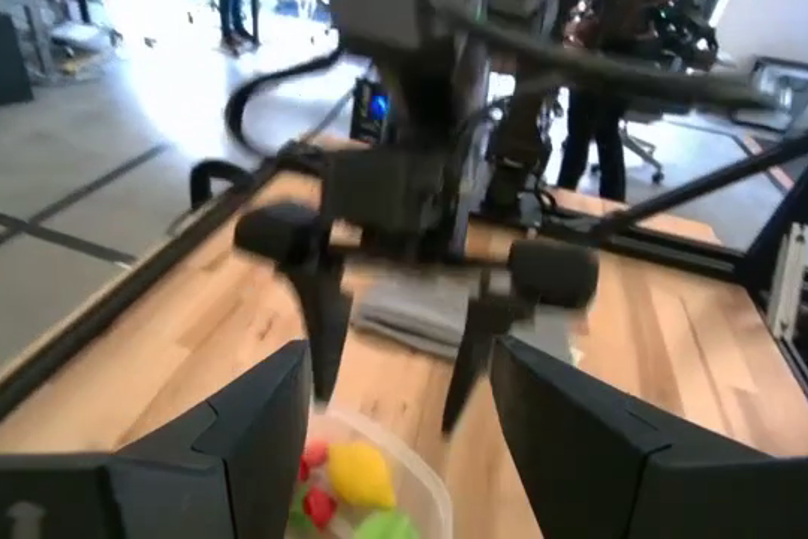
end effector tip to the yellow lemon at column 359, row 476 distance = 27 centimeters
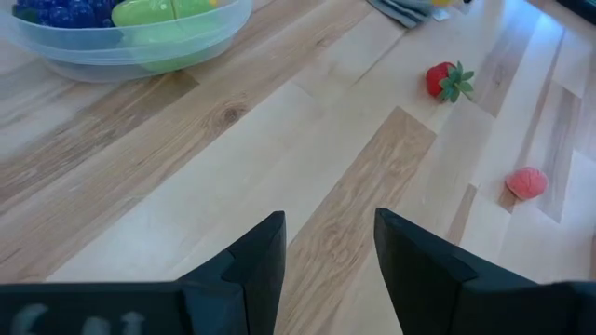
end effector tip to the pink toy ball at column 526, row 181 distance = 23 centimeters
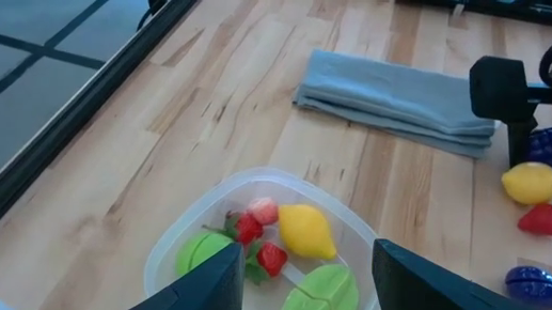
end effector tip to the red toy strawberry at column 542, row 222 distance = 33 centimeters
